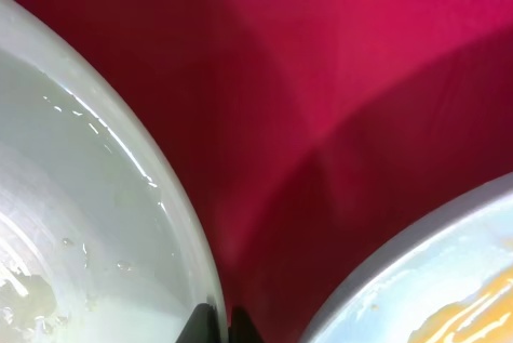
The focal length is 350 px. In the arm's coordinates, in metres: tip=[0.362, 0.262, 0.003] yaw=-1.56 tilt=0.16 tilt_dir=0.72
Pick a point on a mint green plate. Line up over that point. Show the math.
Mint green plate: pixel (7, 216)
Going straight down, the gripper lands at: (222, 304)
Gap right in the image ≈ -0.063 m
Gap up in the image ≈ 0.025 m
Image right, in the arm's axes = (cos(yaw), sin(yaw)) = (cos(-1.56), sin(-1.56)) = (0.011, -1.000)
Image up, in the arm's axes = (-sin(yaw), cos(yaw)) = (1.000, 0.011)
Move = gap right × image right + gap up × image up = -0.063 × (0.011, -1.000) + 0.025 × (1.000, 0.011) = (0.024, 0.063) m
Target = tip + move = (0.362, 0.262) + (0.024, 0.063) = (0.386, 0.325) m
Length of the move = √(0.024² + 0.063²) = 0.067 m
Lined up before the move (within 0.02 m)? 0.067 ≥ 0.02, so no
